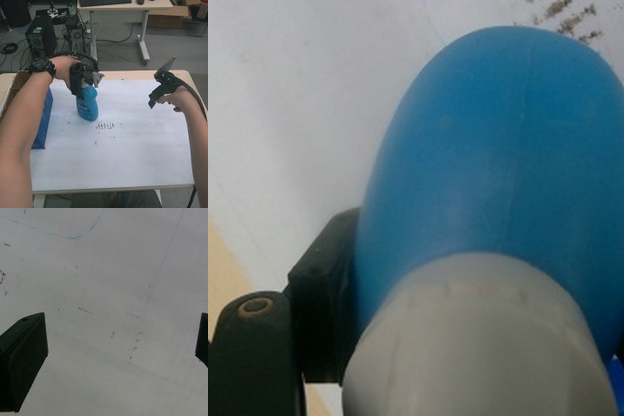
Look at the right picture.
**Estimate the distance that separates the spot at pixel [347, 189] and the blue spray bottle @ [507, 182].
A. 0.187 meters
B. 0.395 meters
C. 0.088 meters
D. 0.042 meters**
A. 0.187 meters

**In this photo, does the blue spray bottle @ [507, 182] lie less than 0.2 meters from the point the shot was taken from?
A. Yes
B. No**
A. Yes

**Please identify which of the spot at pixel [347, 189] and the spot at pixel [545, 243] is nearest the camera.
A. the spot at pixel [347, 189]
B. the spot at pixel [545, 243]**
B. the spot at pixel [545, 243]

**the depth at the spot at pixel [312, 111]?
A. 0.237 meters
B. 0.117 meters**
A. 0.237 meters

**whats closer to the camera the spot at pixel [316, 286] or the spot at pixel [240, 293]
A. the spot at pixel [240, 293]
B. the spot at pixel [316, 286]**
B. the spot at pixel [316, 286]

